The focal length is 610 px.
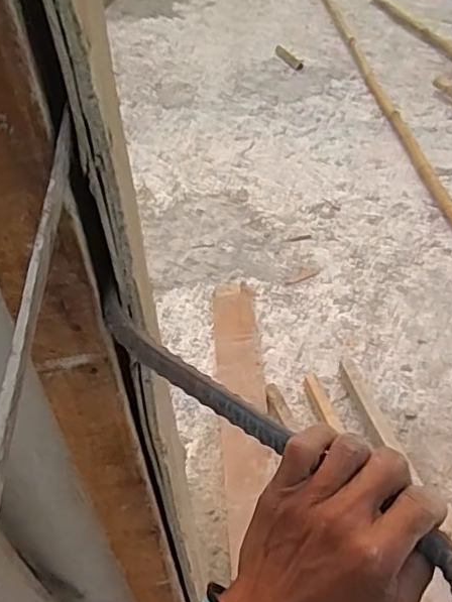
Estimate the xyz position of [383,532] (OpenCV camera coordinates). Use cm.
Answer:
(7.8, 11.5, 29.0)

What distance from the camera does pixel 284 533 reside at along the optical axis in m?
0.313

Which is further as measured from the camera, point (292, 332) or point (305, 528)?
point (292, 332)

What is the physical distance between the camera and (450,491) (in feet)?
5.455

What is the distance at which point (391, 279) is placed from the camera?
2368 millimetres

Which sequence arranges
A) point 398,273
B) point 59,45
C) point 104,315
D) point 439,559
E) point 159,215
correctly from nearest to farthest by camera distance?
point 59,45
point 439,559
point 104,315
point 398,273
point 159,215

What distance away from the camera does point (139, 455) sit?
0.485 meters

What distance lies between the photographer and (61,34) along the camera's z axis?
0.281 m

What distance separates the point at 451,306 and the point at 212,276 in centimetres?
91.8

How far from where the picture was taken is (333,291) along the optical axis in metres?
2.341

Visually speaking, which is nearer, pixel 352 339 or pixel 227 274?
pixel 352 339

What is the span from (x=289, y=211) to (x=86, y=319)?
249.3 centimetres

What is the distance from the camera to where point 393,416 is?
6.127ft

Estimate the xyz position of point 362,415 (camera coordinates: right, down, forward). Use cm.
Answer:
(42.7, 36.0, 186.5)

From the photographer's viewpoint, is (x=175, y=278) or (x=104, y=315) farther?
(x=175, y=278)

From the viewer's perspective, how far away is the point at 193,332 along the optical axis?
2202 mm

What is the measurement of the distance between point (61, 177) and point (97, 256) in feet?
0.273

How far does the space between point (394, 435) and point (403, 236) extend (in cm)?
106.9

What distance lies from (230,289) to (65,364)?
1939mm

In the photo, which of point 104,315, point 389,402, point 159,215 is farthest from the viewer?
point 159,215

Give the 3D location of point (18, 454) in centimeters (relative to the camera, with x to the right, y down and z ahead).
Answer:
(-18.3, 13.6, 52.6)

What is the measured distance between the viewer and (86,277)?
0.359 metres

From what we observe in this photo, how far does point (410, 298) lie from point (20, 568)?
1923mm
